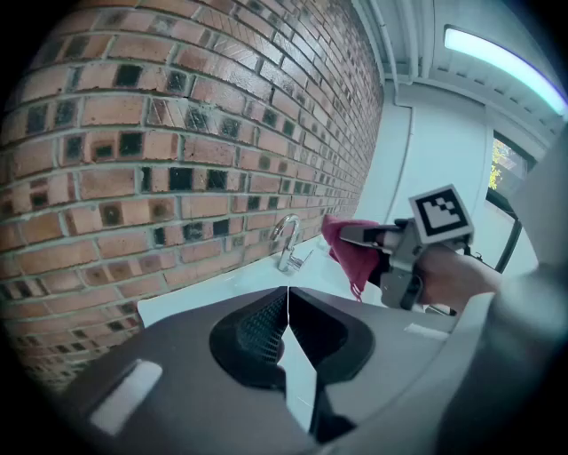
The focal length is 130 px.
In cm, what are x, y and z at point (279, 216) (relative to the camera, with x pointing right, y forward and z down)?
(-2.3, 48.6, -3.5)

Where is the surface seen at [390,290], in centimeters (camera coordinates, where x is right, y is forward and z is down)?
(13.0, 13.1, 7.9)

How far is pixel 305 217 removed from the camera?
63.7 centimetres

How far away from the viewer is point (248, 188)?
344mm

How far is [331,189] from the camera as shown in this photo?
73.5cm

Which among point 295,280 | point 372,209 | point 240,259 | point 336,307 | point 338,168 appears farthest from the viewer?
point 372,209

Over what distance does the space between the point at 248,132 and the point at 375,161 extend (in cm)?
154.4

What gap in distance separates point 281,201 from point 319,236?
494mm

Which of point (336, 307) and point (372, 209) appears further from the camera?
point (372, 209)

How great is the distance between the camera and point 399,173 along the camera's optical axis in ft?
3.705

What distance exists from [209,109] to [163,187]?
0.171 metres

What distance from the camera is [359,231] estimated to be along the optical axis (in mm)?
187

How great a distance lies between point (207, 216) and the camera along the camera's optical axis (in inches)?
11.31

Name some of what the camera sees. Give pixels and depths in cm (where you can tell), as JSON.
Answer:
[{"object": "cloth", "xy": [349, 249], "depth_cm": 20.0}, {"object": "faucet", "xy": [286, 242]}]

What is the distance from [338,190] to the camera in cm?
82.5

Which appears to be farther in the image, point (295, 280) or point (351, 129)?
point (351, 129)

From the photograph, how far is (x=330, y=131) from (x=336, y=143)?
0.097 m

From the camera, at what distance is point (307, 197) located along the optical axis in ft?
1.898
